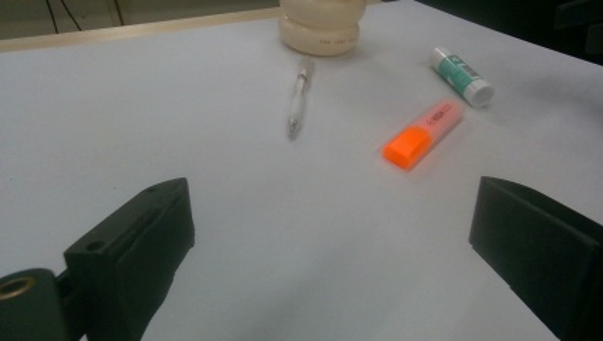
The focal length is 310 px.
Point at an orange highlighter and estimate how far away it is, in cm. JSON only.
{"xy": [424, 132], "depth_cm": 25.0}
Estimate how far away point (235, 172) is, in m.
0.214
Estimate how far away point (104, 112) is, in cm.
24.9
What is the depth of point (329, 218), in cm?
19.4
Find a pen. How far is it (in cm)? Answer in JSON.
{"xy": [306, 66], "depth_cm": 34.2}
